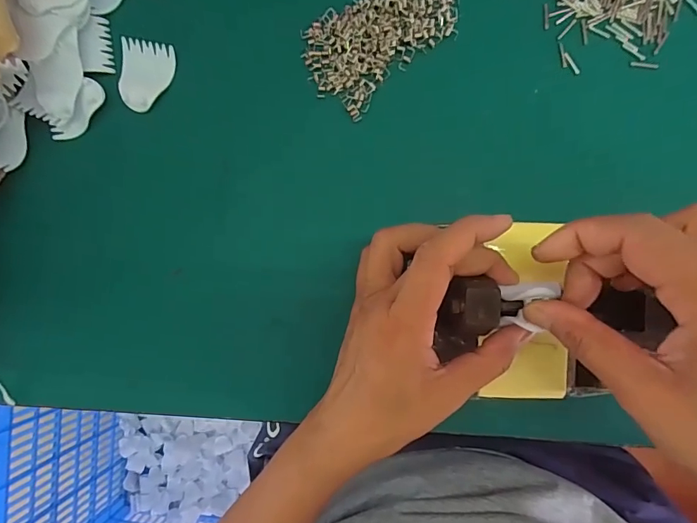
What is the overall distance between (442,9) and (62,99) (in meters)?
0.26

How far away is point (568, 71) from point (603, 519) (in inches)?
13.43

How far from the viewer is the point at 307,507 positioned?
0.819 ft

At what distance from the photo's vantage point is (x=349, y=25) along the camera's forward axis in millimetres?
300

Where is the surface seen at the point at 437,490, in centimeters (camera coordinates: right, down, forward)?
(6.9, 18.1, 34.2)

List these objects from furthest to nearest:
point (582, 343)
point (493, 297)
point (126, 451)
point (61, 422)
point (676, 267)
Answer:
point (126, 451)
point (61, 422)
point (493, 297)
point (582, 343)
point (676, 267)

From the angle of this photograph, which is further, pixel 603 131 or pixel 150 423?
pixel 150 423

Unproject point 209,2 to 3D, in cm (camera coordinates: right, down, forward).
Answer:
(-10.3, -18.9, 32.4)

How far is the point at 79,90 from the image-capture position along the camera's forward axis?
0.979 feet

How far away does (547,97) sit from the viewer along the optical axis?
0.973 ft

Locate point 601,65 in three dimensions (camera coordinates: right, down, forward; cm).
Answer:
(15.6, -12.1, 29.2)

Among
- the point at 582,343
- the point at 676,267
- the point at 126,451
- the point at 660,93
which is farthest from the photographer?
the point at 126,451

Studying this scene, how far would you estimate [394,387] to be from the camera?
0.23 metres

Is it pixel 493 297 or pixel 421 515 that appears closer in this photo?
pixel 493 297

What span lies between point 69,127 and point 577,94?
1.137ft

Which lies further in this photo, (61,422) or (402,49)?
(61,422)

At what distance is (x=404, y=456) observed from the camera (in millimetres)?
394

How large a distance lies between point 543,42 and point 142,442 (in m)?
1.06

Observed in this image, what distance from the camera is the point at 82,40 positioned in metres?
0.30

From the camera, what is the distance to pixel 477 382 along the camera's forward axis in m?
0.24

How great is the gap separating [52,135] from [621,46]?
0.38m

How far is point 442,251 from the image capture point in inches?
8.60
